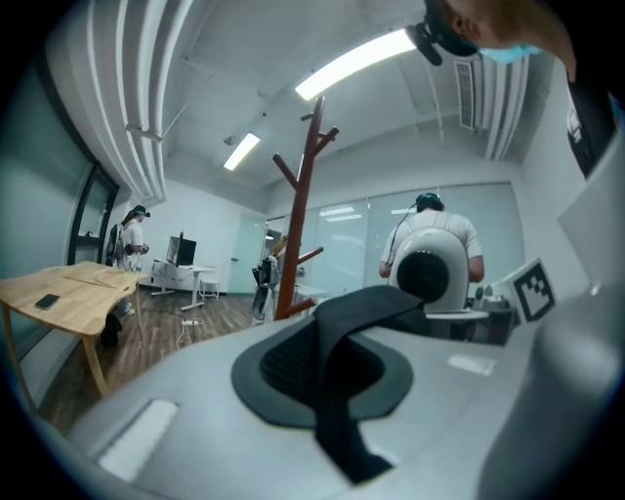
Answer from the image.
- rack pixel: <297, 233>
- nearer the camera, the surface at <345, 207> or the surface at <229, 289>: The surface at <345, 207>.
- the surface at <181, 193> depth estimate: 2.86 metres.
